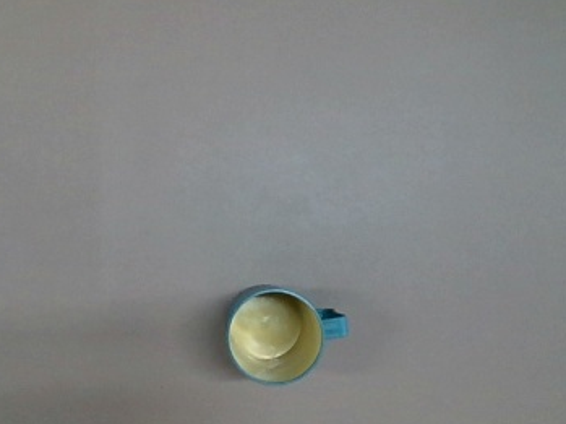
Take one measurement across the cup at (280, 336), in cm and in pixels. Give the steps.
Physical size ≈ 9.2 cm
Endpoints: (260, 381), (301, 294)
Size in pixels = √((301 - 260)² + (381 - 294)²) = 96 px
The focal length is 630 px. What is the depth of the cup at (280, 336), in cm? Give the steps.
Distance = focal length × physical size / size in pixels = 630 × 9.2 / 96 = 60.4 cm
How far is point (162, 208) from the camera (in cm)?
62.0
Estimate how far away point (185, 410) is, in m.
0.626
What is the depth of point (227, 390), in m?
0.626
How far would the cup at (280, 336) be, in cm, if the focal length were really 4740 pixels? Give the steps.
Distance = focal length × physical size / size in pixels = 4740 × 9.2 / 96 = 454.2 cm
